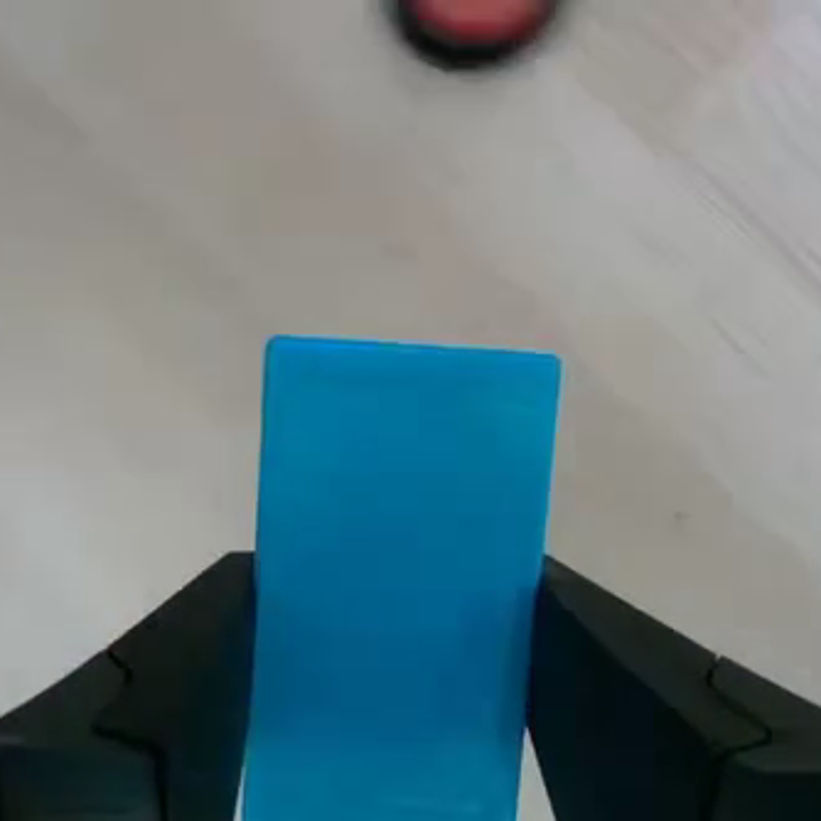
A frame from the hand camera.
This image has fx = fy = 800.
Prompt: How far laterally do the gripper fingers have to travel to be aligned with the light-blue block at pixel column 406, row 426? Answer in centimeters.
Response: 0.2cm right

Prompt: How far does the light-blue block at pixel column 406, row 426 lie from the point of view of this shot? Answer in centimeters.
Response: 9.5cm

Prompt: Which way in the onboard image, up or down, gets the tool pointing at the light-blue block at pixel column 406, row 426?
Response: up

